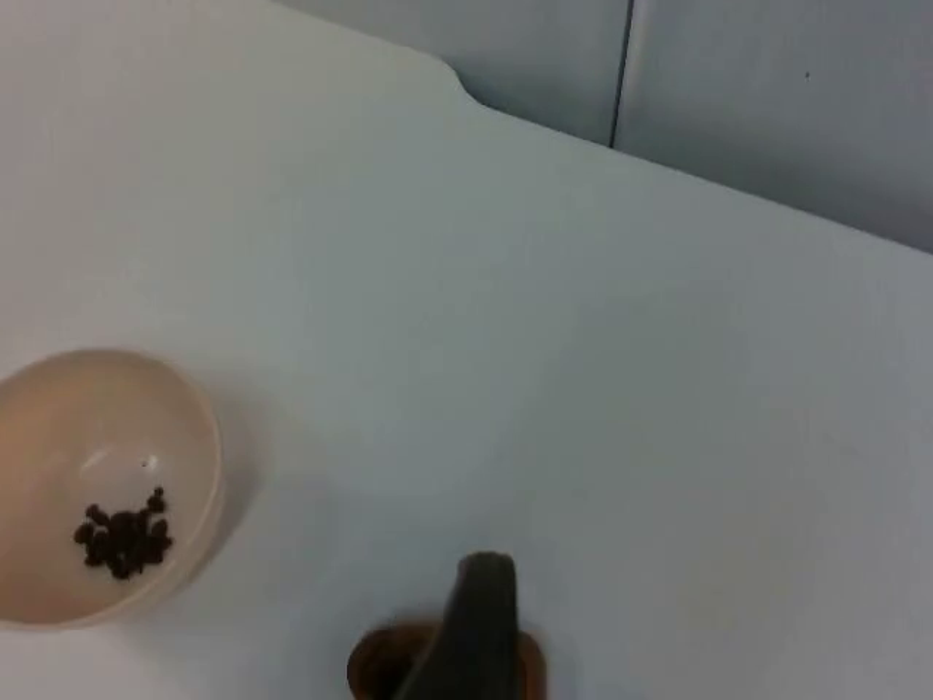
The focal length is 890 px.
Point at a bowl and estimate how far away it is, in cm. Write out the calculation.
Position in the image: (102, 426)
Edges: (112, 350), (112, 620)
Size in the image = 620 - 350 = 270 px
Actual size ≈ 13.9 cm
Distance = focal length * actual size / size in the image = 890 * 13.9 / 270 = 45.8 cm
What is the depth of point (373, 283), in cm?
55.5
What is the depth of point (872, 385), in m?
0.50
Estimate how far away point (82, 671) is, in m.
0.46
